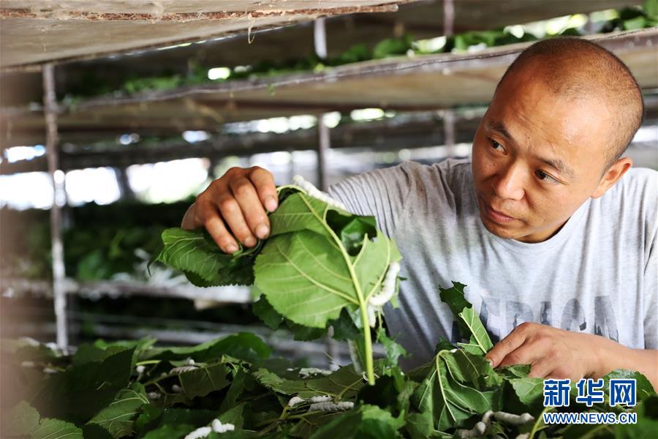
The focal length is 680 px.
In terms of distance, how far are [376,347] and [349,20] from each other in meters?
2.33

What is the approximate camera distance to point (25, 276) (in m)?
3.15

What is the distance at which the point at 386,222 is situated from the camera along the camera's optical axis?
1366mm

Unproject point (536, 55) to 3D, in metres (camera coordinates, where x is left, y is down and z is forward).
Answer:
(-0.33, -0.26, 1.08)

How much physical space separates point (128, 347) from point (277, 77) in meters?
0.96

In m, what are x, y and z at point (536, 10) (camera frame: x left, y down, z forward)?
(-1.15, -1.16, 3.78)

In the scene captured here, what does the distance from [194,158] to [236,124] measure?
832 millimetres

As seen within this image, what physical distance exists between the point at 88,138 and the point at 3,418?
3.46 metres

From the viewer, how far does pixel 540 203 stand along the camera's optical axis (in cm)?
105

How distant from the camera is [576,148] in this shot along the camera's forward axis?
101 cm

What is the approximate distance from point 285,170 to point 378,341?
5516 mm

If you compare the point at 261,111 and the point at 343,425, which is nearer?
the point at 343,425

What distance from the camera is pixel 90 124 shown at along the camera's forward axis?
10.3 feet

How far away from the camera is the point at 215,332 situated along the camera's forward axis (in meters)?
3.38

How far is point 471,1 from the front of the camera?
3566mm

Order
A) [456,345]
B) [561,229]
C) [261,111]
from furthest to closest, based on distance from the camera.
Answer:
[261,111] > [561,229] > [456,345]

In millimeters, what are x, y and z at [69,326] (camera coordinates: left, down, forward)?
(1439, 595, 3783)

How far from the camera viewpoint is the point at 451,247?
1.34 m

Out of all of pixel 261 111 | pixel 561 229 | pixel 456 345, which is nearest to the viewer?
pixel 456 345

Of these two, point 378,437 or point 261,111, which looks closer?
point 378,437

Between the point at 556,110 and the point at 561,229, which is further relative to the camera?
the point at 561,229

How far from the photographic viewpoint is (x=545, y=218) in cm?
109
